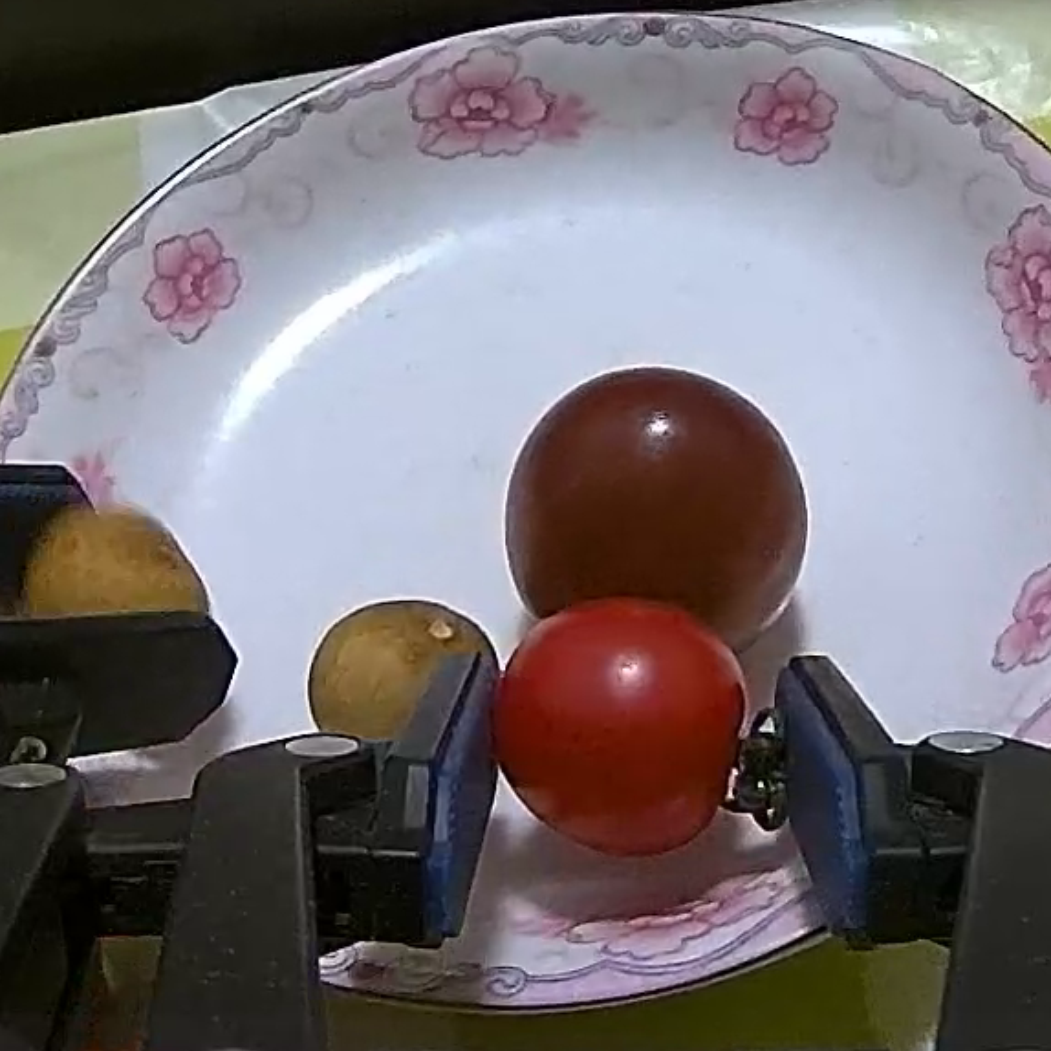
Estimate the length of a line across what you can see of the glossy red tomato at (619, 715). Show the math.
Physical span ~ 2.7 cm
Opposite edges: (585, 848), (649, 600)
Span in pixels = sqrt((649 - 585)**2 + (848 - 600)**2) = 256 px
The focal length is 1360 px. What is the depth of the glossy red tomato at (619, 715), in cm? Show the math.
Depth = focal length * physical span / span in pixels = 1360 * 2.7 / 256 = 14.3 cm
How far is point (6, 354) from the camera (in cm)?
26.1
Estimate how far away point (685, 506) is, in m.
0.170
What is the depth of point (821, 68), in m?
0.241
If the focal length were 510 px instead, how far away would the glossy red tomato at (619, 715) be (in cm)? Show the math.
Depth = focal length * physical span / span in pixels = 510 * 2.7 / 256 = 5.4 cm
